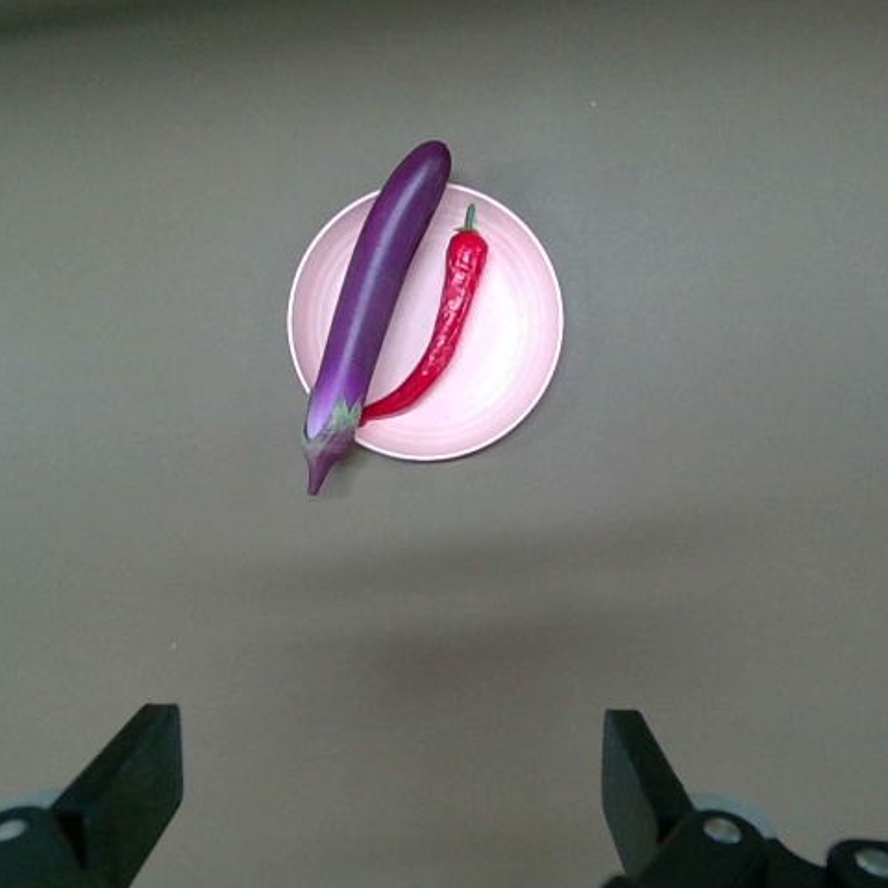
Q1. What's the minimum gripper opening that fits around the purple eggplant at (404, 208)? Roughly is fine.
A1. About 4 cm.

Q2. How far is the red chili pepper at (468, 248) away from the purple eggplant at (404, 208)? Roughly is fine.
A2. About 6 cm.

Q3. Compute the real length of the purple eggplant at (404, 208). Roughly is fine.
A3. About 23 cm.

Q4. How far into the scene is the purple eggplant at (404, 208), counting from the camera? Roughly is fine.
A4. About 48 cm.

Q5. At what distance from the camera does the pink plate at (494, 380) appear? Roughly is fine.
A5. About 53 cm.

